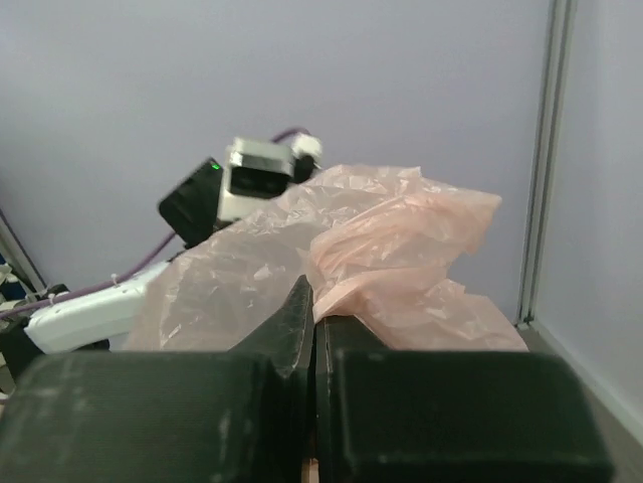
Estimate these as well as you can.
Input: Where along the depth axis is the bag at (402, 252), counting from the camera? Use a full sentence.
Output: Seen from the camera, the bag at (402, 252) lies at a depth of 123 millimeters.
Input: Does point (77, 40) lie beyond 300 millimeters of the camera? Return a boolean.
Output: True
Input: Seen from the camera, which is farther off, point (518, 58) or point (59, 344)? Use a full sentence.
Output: Of point (518, 58) and point (59, 344), the camera is farther from point (518, 58).
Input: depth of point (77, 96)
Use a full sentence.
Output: The distance between the lens and point (77, 96) is 643 millimeters.
